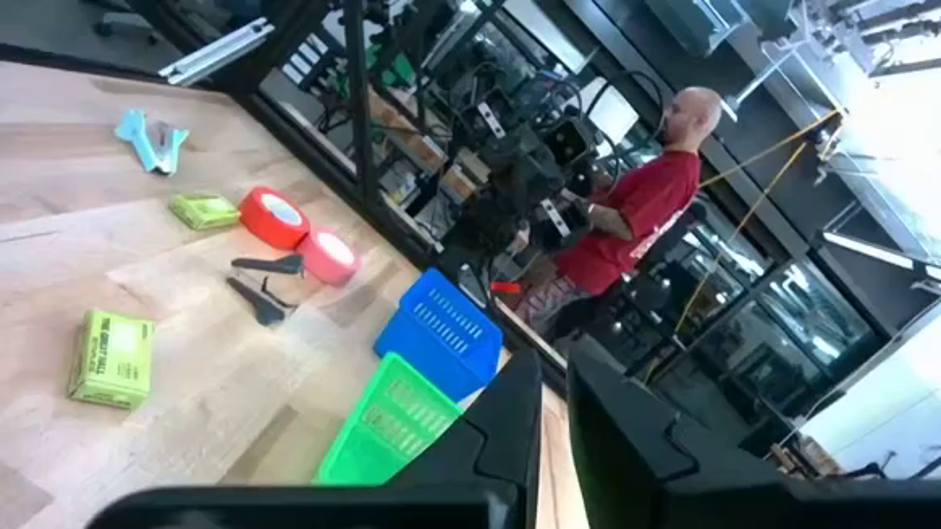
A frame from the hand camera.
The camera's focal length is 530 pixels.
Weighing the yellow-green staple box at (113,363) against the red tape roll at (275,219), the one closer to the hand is the yellow-green staple box.
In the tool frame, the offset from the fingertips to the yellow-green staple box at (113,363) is 20.8 cm left, 6.8 cm down and 13.1 cm forward.
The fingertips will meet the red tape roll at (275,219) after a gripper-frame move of 22.7 cm left, 5.2 cm down and 36.9 cm forward.
